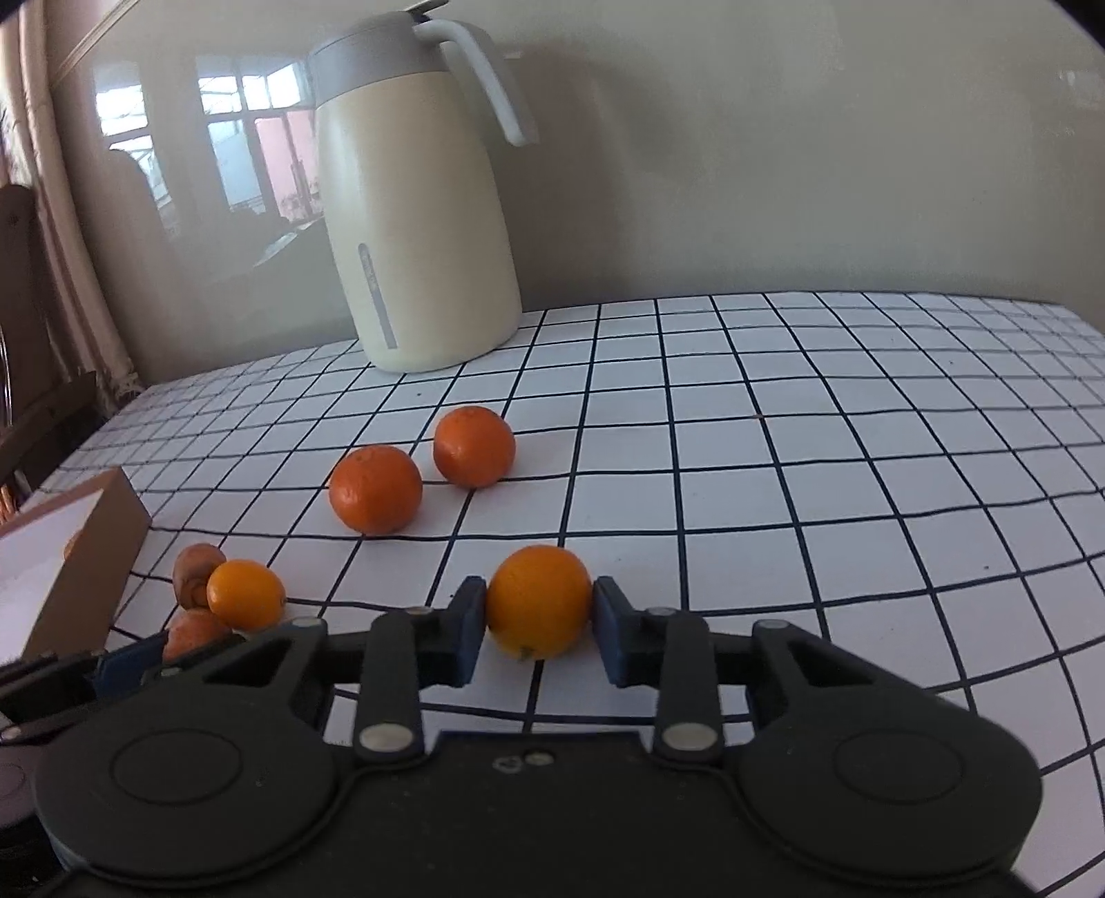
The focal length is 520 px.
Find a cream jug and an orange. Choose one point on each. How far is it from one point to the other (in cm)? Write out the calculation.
Cream jug: at (422, 228), depth ~ 30.8 cm
Orange: at (539, 599), depth ~ 12.7 cm
Offset in the image plane ~ 20.7 cm
Depth offset = 30.8 - 12.7 = 18.1 cm
Straight-line distance = sqrt(offset in the image plane**2 + depth offset**2) = sqrt(20.7**2 + 18.1**2) = 27.5 cm
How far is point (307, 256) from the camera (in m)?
0.464
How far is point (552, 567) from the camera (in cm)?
13.3
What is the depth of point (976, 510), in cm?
16.2
